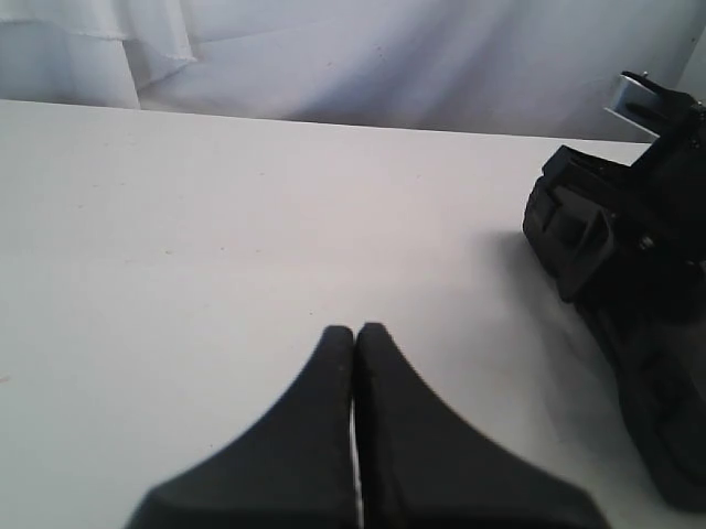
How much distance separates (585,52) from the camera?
814mm

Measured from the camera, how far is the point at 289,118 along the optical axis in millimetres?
864

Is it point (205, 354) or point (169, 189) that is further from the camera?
point (169, 189)

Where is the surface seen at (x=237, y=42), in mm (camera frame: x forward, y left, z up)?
(807, 168, 292)

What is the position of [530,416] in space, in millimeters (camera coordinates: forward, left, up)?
(326, -107, -105)

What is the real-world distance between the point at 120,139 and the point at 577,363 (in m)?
0.518

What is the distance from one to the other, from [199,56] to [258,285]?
540 millimetres

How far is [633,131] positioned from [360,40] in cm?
46.5

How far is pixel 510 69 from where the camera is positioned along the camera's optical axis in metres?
0.828

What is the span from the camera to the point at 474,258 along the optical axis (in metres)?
0.457

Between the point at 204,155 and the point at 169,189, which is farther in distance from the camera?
the point at 204,155

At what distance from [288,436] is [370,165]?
1.743ft

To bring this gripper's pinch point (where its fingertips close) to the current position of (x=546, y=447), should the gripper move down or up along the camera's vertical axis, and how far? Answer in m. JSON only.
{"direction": "down", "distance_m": 0.085}

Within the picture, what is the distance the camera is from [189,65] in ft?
2.728

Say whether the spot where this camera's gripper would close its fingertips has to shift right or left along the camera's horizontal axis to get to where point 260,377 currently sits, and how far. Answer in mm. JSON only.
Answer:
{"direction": "left", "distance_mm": 58}

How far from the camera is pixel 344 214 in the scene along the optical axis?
50.4cm

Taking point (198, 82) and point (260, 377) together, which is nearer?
point (260, 377)

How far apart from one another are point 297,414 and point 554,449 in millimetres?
276

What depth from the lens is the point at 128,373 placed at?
1.108ft

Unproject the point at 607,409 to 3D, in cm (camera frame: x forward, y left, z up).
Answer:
(33.3, -15.6, -10.3)

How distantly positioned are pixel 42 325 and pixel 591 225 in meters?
0.380

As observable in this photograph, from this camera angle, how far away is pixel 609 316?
0.347 meters

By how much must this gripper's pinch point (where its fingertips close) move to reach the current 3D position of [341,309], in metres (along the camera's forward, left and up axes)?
(0.275, 0.009, -0.019)

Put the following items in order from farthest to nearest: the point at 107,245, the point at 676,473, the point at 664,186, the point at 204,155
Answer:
the point at 204,155, the point at 107,245, the point at 664,186, the point at 676,473

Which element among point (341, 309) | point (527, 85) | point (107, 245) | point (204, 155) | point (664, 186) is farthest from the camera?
point (527, 85)

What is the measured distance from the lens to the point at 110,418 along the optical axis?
31.0 cm

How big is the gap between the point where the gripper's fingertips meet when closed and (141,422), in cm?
23.5
